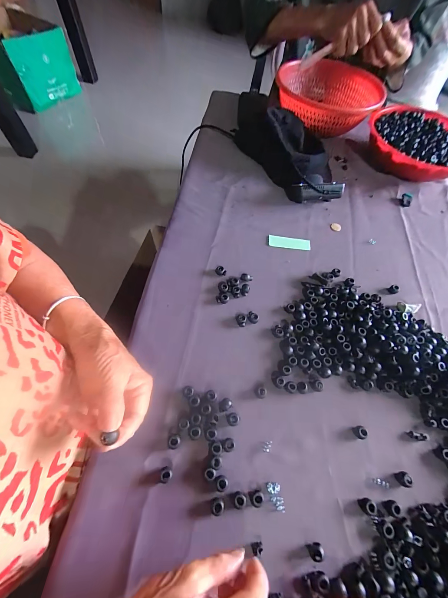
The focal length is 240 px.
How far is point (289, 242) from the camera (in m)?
0.461
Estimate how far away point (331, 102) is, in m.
0.591
